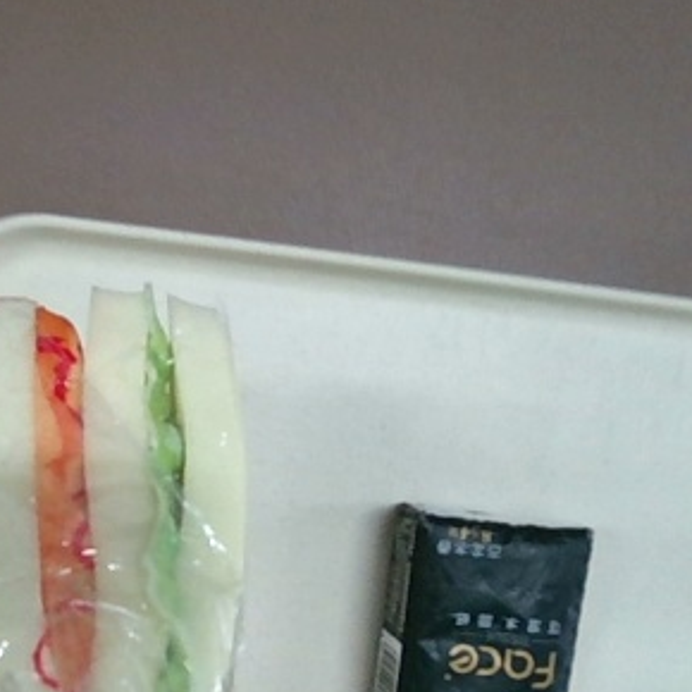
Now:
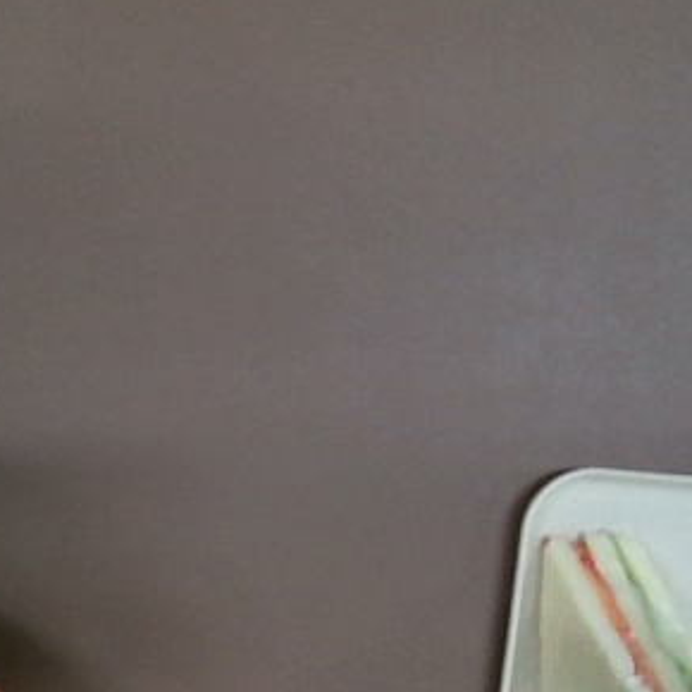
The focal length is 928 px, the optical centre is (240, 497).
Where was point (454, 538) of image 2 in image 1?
out of view
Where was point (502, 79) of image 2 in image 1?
out of view
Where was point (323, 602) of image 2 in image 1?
out of view
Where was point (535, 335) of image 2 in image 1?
out of view
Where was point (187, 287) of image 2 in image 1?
out of view
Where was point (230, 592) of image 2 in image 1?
out of view
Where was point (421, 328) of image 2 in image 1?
out of view
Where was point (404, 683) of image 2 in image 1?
out of view
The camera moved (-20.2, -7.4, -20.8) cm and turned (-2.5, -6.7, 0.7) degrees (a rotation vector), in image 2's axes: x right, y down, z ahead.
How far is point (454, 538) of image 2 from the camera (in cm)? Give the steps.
In image 1: out of view, so can't triangulate
Depth ≈ 47.4 cm
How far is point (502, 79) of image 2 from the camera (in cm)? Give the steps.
In image 1: out of view, so can't triangulate
Depth ≈ 44.3 cm
